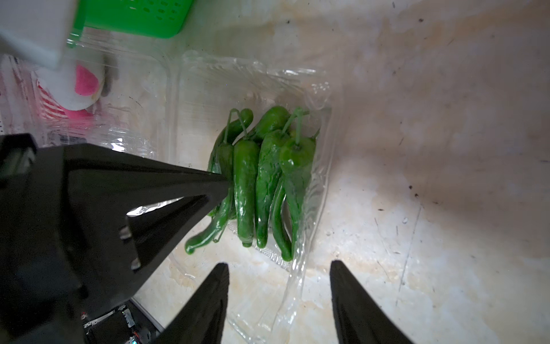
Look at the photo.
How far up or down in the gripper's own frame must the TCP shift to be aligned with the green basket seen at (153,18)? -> up 126 mm
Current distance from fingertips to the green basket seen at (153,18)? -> ~238 mm
